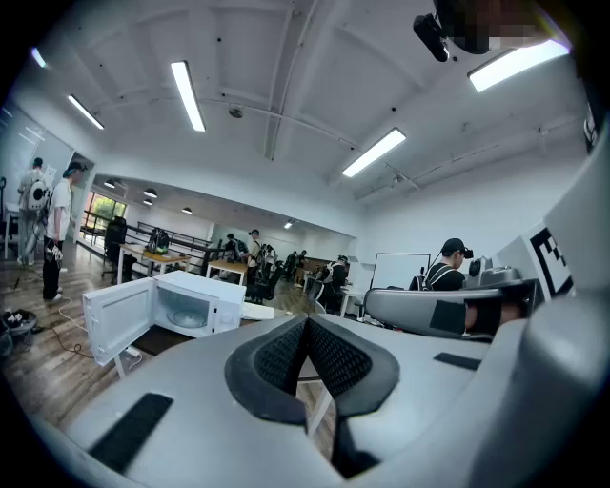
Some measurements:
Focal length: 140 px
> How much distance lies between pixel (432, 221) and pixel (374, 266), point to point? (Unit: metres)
1.61 metres.
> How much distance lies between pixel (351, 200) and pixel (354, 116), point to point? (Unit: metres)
2.29 metres.
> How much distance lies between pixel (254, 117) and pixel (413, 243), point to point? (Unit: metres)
3.83 metres.
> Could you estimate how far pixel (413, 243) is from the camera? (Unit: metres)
2.34 metres.
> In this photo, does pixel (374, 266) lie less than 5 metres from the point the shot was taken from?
Yep.
